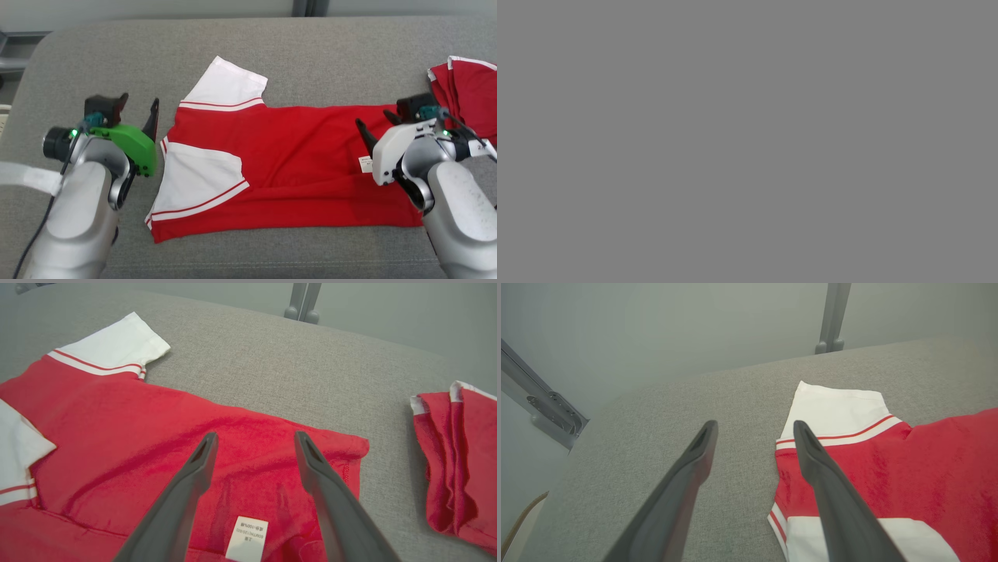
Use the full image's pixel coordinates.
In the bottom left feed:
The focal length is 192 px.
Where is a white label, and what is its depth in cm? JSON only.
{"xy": [246, 538], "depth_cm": 14.6}
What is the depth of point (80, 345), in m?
0.26
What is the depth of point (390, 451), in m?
0.20
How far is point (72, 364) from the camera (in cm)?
23.8
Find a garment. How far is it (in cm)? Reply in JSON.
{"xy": [155, 438], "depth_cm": 18.6}
